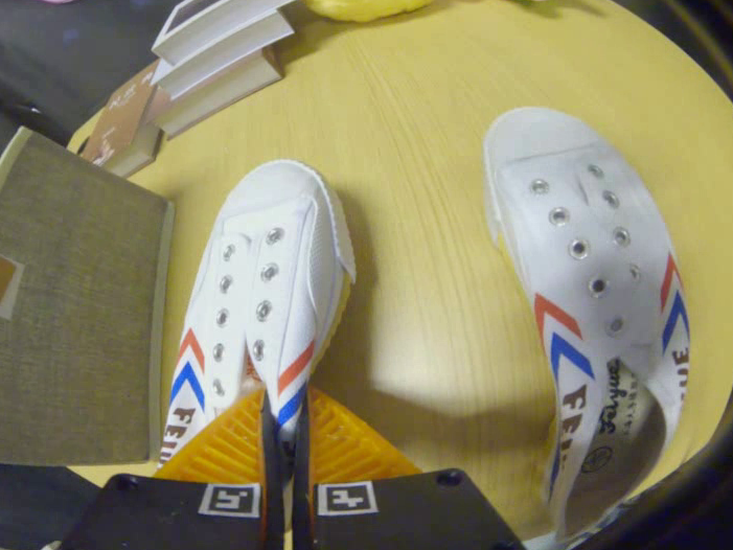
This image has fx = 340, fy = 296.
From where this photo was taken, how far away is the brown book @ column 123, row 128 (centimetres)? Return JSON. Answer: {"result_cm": 33.2}
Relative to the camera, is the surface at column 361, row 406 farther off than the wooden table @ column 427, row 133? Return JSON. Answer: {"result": false}
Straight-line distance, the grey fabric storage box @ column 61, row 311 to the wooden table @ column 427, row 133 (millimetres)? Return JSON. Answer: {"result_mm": 300}
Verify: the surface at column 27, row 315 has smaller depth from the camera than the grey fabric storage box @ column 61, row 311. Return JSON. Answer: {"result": true}
